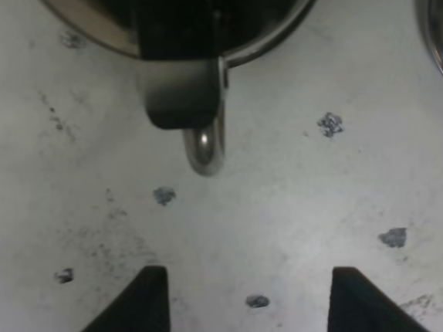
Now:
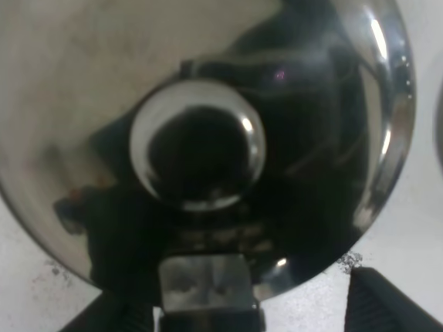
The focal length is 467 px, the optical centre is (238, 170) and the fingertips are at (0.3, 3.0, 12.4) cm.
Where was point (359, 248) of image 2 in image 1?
[337, 108]
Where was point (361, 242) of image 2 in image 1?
[337, 94]
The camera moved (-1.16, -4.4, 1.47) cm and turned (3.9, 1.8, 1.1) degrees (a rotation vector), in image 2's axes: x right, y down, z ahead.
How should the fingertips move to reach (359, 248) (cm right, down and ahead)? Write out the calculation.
Match in image 1: (337, 108)
Lens distortion: small
Corrected for the turn = (337, 108) rotated by (-3.9, -1.8, -1.1) degrees = (320, 139)
Shift in y = 139 - 248 = -109 px
Pixels from centre = 139 - 170 = -31 px
Depth = (focal length * move down - pixels from centre * move ahead) / shift = (467 * (-4.4) - (-31) * 1.47) / (-109) = (-2054.8 - (-45.57)) / (-109) = -2009.23 / (-109) = 18.4 cm
Right of the camera = (x - centre x) * depth / focal length = (359 - 238) * 18.4 / 467 = 4.8 cm
Down from the camera = (y - centre y) * depth / focal length = (248 - 170) * 18.4 / 467 = 3.1 cm
From the fingertips = (right, down, depth) - fingertips = (4.8, 3.1, 18.4) - (0.3, 3.0, 12.4) = (4.5, 0.1, 6.0) cm
Between the fingers? no
